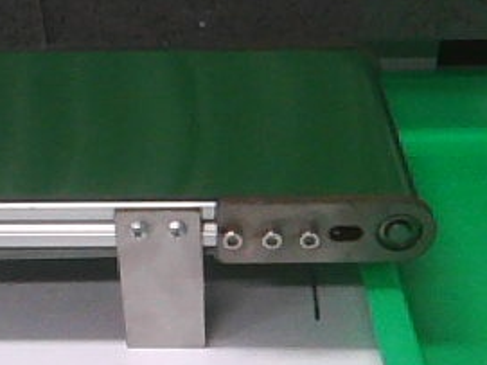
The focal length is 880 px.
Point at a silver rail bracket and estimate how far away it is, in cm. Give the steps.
Position in the image: (159, 240)
Opposite edges: (120, 279), (201, 277)
Apparent span = sqrt((201 - 120)^2 + (279 - 277)^2) = 81 px
True span ≈ 3.2 cm
Distance from the camera = focal length * true span / apparent span = 880 * 3.2 / 81 = 34.8 cm
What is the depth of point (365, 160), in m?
0.35
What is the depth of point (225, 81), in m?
0.42
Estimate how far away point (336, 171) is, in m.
0.34
